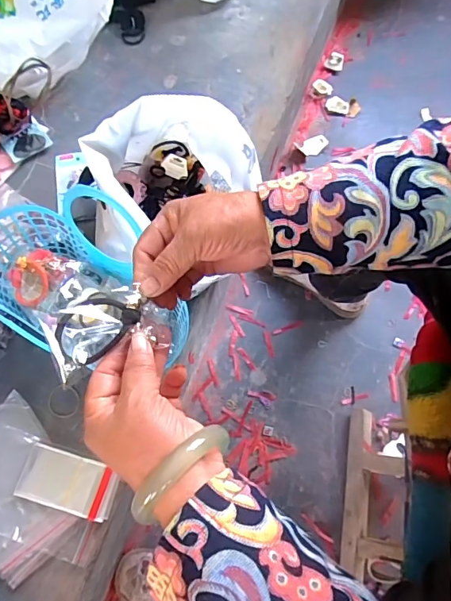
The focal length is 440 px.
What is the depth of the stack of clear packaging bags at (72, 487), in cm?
56.0
